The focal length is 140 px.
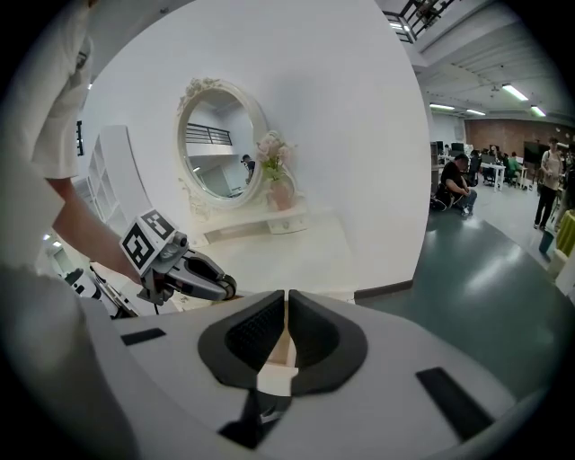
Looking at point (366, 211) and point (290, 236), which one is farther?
point (366, 211)

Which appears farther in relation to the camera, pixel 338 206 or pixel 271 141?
pixel 338 206

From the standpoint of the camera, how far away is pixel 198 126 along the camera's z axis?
53.9cm

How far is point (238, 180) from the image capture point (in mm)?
655

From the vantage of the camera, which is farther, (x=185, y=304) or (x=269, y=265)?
(x=185, y=304)

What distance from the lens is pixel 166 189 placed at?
717mm

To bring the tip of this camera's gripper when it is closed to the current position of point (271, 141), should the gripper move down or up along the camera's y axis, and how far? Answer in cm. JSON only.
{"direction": "up", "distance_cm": 34.1}

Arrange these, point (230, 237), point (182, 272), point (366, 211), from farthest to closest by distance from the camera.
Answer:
point (230, 237) → point (366, 211) → point (182, 272)

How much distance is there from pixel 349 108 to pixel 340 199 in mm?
405

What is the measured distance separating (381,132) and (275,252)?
0.673m

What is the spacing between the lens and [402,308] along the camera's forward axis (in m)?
0.771

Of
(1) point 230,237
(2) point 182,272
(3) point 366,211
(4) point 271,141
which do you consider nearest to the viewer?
(2) point 182,272

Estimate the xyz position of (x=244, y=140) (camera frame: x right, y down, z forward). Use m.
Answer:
(-0.201, -0.401, 0.551)

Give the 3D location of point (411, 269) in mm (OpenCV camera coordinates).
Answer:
(891, 309, 757)

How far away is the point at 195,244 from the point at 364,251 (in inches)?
38.62

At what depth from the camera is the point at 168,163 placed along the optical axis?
62.8 centimetres

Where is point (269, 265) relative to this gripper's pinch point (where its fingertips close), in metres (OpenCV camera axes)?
(-0.056, 0.072, 0.326)

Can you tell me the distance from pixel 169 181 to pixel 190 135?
0.340 meters

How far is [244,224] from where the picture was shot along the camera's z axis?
0.606 m

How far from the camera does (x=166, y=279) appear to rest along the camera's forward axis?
174mm

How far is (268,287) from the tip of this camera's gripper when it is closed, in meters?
0.273

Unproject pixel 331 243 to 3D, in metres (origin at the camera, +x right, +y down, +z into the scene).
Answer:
(0.147, 0.057, 0.446)

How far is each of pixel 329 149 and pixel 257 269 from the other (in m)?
0.547

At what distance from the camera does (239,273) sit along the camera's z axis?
0.433 meters

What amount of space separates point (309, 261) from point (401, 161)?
62.2 cm

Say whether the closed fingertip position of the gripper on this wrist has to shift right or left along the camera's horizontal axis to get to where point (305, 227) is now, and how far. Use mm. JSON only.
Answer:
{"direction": "right", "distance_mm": 80}

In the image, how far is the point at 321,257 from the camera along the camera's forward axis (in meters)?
0.403
